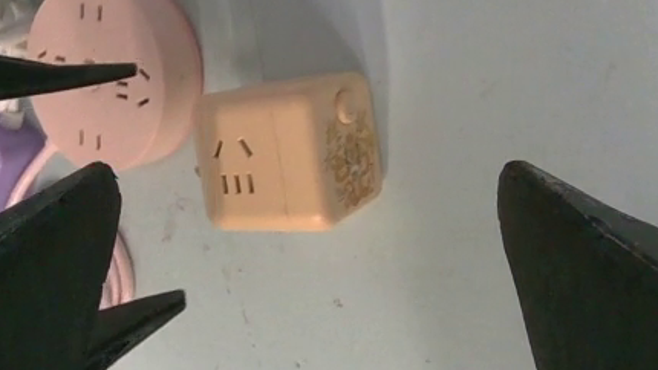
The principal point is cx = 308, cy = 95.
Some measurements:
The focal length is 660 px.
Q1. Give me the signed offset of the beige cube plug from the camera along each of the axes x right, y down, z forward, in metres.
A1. (-0.008, 0.018, 0.245)

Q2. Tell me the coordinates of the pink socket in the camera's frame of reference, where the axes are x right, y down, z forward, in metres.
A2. (-0.099, -0.036, 0.323)

